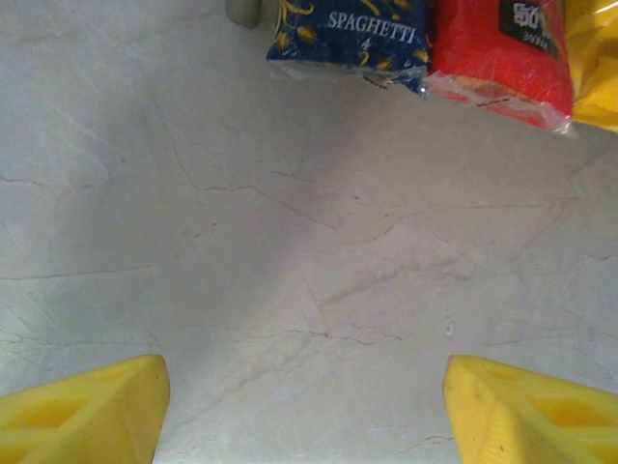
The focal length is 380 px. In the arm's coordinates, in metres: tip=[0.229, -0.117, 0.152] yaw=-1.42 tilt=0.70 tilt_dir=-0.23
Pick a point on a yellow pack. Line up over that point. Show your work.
Yellow pack: pixel (593, 18)
Where the gripper would land: (236, 334)
Gap right in the picture ≈ 0.193 m
Gap up in the picture ≈ 0.179 m
Picture right, in the arm's axes = (cos(yaw), sin(yaw)) = (cos(-1.42), sin(-1.42)) = (0.150, -0.989)
Picture up, in the arm's axes = (-sin(yaw), cos(yaw)) = (0.989, 0.150)
Move = gap right × picture right + gap up × picture up = 0.193 × (0.150, -0.989) + 0.179 × (0.989, 0.150) = (0.206, -0.164) m
Target = tip + move = (0.229, -0.117) + (0.206, -0.164) = (0.435, -0.281) m
Distance to move = √(0.206² + (-0.164)²) = 0.263 m
Already lined up (within 0.02 m)? 0.263 ≥ 0.02, so no
